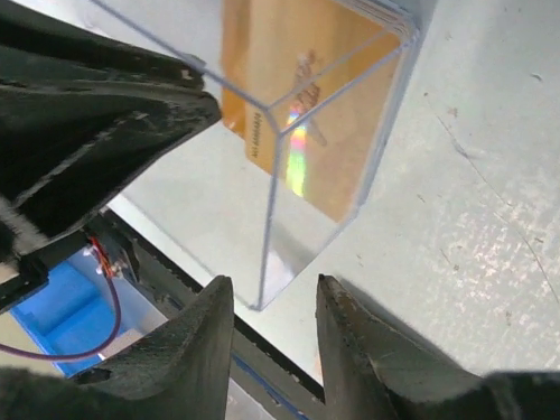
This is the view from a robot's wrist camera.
[INFO] depth to the surface at (52, 310): 72.5 cm
[INFO] distance the surface at (280, 9) to the surface at (358, 229): 9.5 cm
[INFO] the surface at (280, 9) range from camera: 16.8 cm
[INFO] the surface at (466, 249) camera distance: 17.5 cm
[INFO] the surface at (440, 8) distance from lens: 13.2 cm
[INFO] Euclidean the surface at (440, 8)–the surface at (258, 202): 14.7 cm
